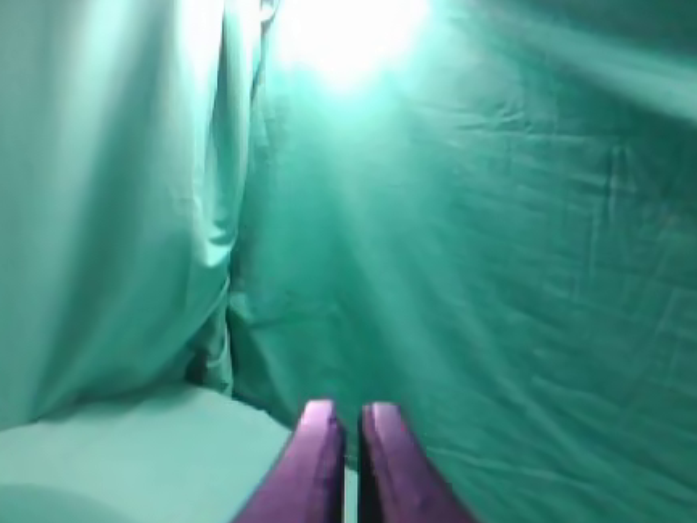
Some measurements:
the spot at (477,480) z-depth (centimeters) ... 84.4
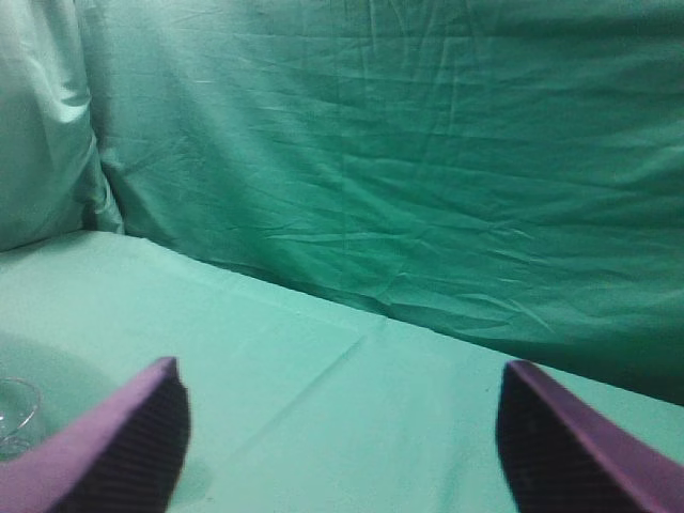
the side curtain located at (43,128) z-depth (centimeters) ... 74.7
